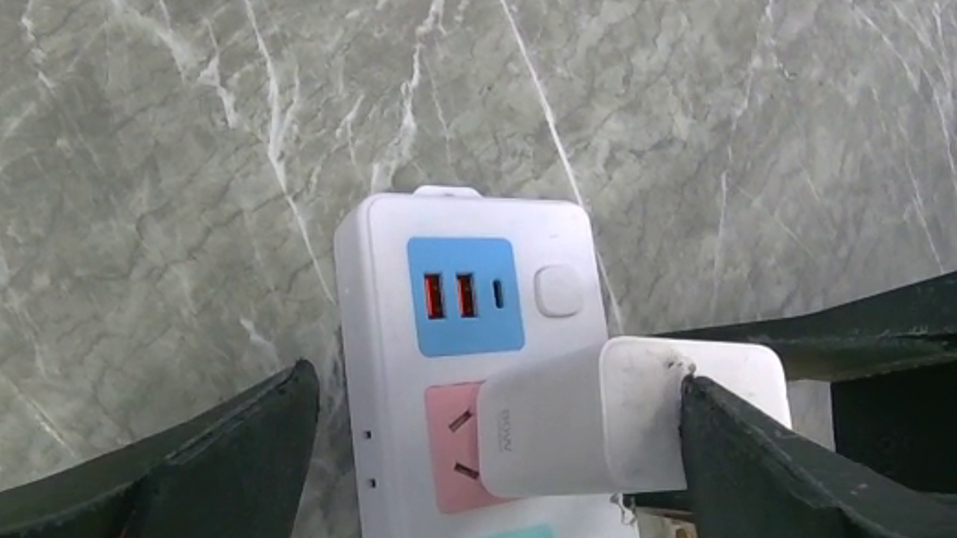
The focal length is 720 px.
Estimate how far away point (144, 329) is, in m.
0.190
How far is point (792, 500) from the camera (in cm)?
8.6
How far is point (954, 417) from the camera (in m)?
0.187
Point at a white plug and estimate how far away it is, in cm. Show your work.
Location: (583, 421)
Edge pixels: (629, 336), (636, 490)
Size in pixels = √((636 − 629)² + (490 − 336)²) = 154 px
True size ≈ 3.1 cm
Distance from the camera = focal length × true size ÷ size in pixels = 720 × 3.1 ÷ 154 = 14.5 cm
